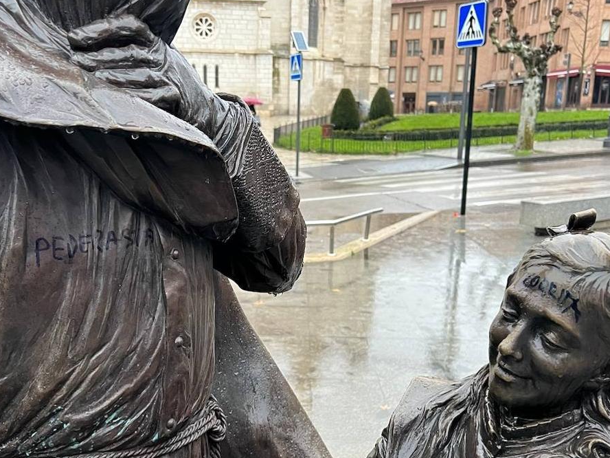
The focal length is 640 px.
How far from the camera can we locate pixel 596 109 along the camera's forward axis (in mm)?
41245

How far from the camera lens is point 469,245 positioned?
866 centimetres

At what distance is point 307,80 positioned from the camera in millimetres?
40424

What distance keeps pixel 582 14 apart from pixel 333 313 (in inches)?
1699

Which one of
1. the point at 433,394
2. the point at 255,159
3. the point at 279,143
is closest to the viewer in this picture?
the point at 255,159

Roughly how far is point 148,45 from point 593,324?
989 mm

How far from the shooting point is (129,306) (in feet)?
3.54

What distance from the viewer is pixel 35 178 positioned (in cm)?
101

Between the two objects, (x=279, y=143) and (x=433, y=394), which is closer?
(x=433, y=394)

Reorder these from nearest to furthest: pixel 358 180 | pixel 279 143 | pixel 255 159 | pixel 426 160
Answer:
pixel 255 159
pixel 358 180
pixel 426 160
pixel 279 143

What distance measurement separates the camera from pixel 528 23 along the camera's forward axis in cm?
5371

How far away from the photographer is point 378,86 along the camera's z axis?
46.5m

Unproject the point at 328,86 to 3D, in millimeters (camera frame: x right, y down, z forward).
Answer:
(1486, -9301, 42130)

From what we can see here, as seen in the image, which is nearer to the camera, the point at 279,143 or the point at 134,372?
the point at 134,372

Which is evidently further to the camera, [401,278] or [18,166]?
[401,278]

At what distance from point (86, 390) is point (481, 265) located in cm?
708

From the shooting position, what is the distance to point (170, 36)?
1224 mm

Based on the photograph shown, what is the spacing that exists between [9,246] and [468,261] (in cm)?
729

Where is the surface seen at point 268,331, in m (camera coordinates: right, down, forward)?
(-0.32, 0.89, 5.58)

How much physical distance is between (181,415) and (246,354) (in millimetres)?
441

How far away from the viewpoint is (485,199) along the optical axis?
40.9 ft

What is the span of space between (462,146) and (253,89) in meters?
19.2

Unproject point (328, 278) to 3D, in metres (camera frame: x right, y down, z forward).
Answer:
(0.25, 0.54, 7.12)
